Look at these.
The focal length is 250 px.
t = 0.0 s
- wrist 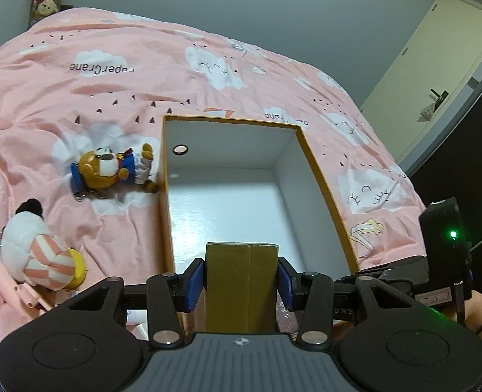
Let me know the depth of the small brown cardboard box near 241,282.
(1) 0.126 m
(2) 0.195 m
(1)
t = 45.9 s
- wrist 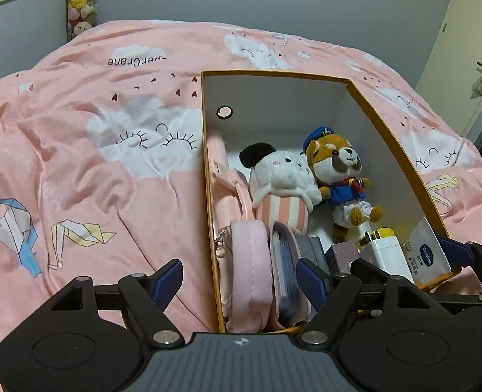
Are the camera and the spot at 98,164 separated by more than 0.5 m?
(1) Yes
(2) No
(2)
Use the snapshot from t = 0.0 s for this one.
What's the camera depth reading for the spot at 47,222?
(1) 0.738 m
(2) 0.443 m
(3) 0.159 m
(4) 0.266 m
(4)
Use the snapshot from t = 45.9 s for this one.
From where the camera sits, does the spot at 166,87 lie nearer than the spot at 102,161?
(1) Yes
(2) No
(2)
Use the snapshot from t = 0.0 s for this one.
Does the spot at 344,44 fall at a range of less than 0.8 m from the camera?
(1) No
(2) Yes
(1)
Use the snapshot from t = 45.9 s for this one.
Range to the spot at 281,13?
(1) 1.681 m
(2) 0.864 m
(1)
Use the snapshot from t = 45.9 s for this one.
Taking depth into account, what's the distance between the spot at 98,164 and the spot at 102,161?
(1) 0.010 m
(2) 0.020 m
(1)
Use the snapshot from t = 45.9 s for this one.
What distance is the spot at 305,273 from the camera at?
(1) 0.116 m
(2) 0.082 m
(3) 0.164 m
(1)
